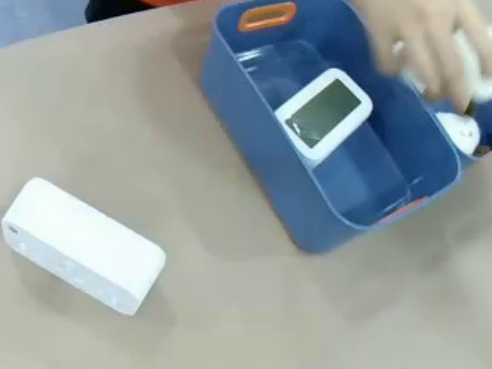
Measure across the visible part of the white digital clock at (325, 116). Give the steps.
Physical span ≈ 7.1 cm
Edge pixels: (300, 90), (345, 138)
Span in the image = √((345 - 300)² + (138 - 90)²) = 66 px
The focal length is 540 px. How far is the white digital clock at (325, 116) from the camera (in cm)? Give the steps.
Distance from the camera = focal length × physical span / span in the image = 540 × 7.1 / 66 = 58.1 cm
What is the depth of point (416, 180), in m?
0.624
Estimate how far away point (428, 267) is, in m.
0.616
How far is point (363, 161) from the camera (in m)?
0.630
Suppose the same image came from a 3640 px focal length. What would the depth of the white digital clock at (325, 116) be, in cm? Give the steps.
Distance from the camera = focal length × physical span / span in the image = 3640 × 7.1 / 66 = 391.6 cm
